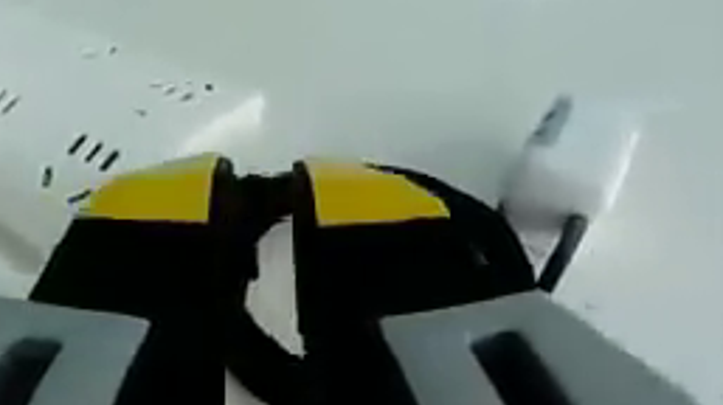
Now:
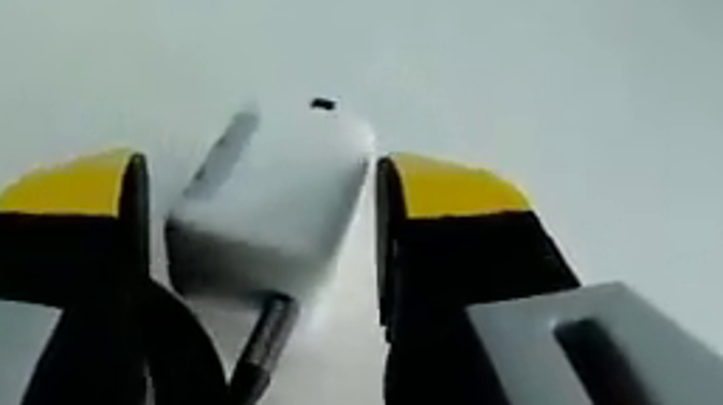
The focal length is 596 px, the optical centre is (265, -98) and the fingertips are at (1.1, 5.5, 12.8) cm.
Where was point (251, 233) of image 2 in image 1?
[572, 173]
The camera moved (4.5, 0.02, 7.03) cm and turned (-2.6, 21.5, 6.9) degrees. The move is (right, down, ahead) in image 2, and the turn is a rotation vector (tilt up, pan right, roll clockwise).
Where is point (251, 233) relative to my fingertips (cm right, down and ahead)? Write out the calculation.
Match in image 1: (572, 173)
Lens distortion: too large to triangulate
Depth by eye ≈ 10.8 cm
Right of the camera ≈ -0.3 cm
Down from the camera ≈ 6.8 cm
From the fingertips = (right, down, depth) - fingertips = (-0.3, 6.8, 10.8) - (1.1, 5.5, 12.8) = (-1.4, 1.3, -2.0) cm
Between the fingers? maybe
